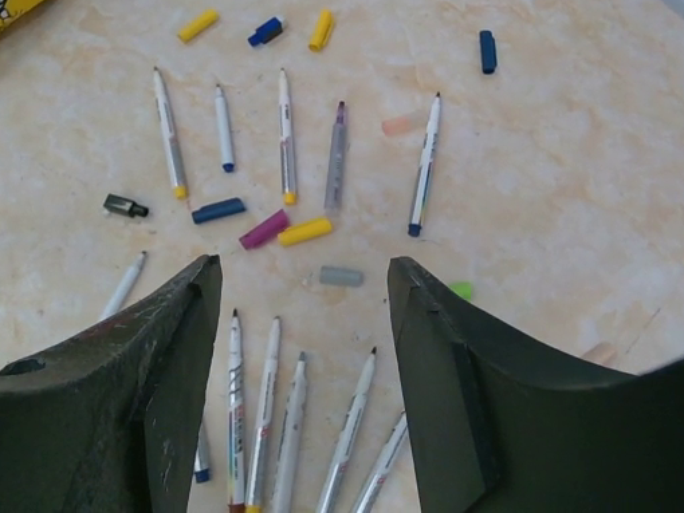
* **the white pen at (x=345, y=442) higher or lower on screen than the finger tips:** lower
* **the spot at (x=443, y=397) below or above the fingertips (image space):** below
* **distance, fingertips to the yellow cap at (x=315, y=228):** 26 cm
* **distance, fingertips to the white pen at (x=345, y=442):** 25 cm
